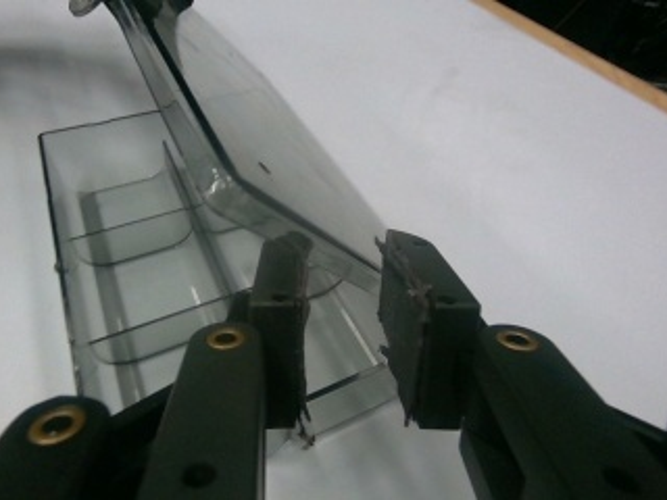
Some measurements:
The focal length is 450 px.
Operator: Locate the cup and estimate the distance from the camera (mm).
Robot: not found
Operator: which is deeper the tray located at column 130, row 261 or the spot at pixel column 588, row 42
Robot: spot at pixel column 588, row 42
